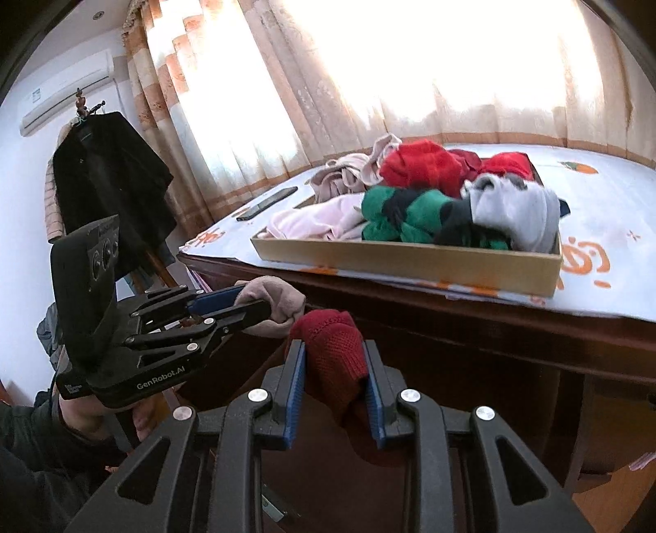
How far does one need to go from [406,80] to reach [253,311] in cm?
63.9

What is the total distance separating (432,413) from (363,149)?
30.36 inches

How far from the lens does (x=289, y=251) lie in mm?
241

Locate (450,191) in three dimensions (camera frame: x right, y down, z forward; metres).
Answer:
(0.117, -0.087, 0.213)

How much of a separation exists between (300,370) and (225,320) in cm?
10.8

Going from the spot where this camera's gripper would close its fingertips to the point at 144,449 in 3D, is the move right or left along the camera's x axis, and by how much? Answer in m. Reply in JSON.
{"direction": "left", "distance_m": 0.055}

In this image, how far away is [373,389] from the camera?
8.0cm

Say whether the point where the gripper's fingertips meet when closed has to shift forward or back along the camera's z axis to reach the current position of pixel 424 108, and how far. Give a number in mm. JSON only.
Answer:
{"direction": "forward", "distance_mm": 366}

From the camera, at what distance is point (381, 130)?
2.015ft

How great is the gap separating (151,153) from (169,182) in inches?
8.07

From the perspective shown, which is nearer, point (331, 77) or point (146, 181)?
point (331, 77)

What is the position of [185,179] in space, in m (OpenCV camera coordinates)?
(-0.920, -0.651, 1.323)

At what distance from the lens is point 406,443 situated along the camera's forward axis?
0.207ft

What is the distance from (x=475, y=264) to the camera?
0.129 meters

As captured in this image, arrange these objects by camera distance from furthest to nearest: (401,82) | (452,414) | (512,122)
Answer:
(401,82)
(512,122)
(452,414)

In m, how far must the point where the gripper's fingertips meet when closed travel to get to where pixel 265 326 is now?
0.100

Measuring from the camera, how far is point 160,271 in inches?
51.32

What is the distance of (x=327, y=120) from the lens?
670 mm

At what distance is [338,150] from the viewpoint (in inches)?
29.17

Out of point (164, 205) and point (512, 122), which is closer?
point (512, 122)

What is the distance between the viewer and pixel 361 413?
90 mm

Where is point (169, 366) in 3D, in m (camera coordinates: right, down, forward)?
(-0.102, 0.054, 0.130)

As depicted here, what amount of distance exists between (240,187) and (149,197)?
510 millimetres

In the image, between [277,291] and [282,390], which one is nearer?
[282,390]

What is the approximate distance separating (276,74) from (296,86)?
9.6cm

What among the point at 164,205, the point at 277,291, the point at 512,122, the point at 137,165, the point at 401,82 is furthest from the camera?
the point at 164,205

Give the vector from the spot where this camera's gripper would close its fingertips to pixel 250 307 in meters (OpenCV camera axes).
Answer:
(-0.067, -0.015, 0.071)
